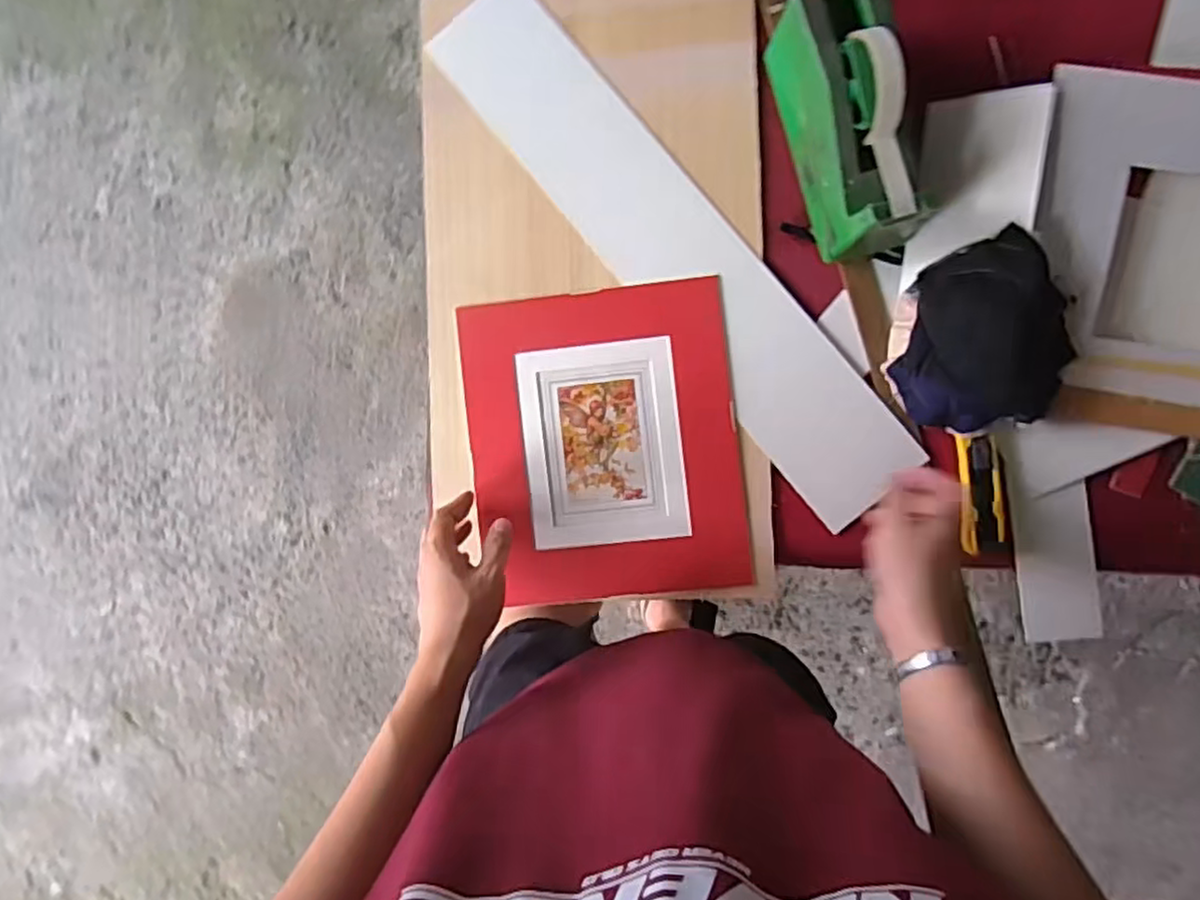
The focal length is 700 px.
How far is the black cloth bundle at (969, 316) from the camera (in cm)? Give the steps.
Edge pixels: (980, 241), (980, 430)
True size across the view ≈ 16.1 cm
Apparent size = 430 − 241 = 189 px
Distance = focal length × true size ÷ apparent size = 700 × 16.1 ÷ 189 = 59.6 cm
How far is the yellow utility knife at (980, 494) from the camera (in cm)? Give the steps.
Edge pixels: (971, 434), (979, 556)
True size across the view ≈ 10.7 cm
Apparent size = √((979 − 971)² + (556 − 434)²) = 122 px
Distance = focal length × true size ÷ apparent size = 700 × 10.7 ÷ 122 = 61.4 cm
